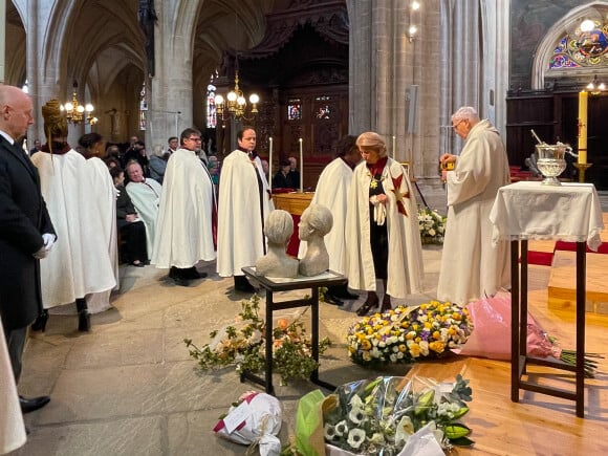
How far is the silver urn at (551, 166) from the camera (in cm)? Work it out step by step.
Edges: (551, 144), (551, 185)
Real size ~ 22.4 cm
Size in the image = 185 - 144 = 41 px
Focal length ~ 580 px
Depth = focal length * real size / size in the image = 580 * 22.4 / 41 = 316.9 cm
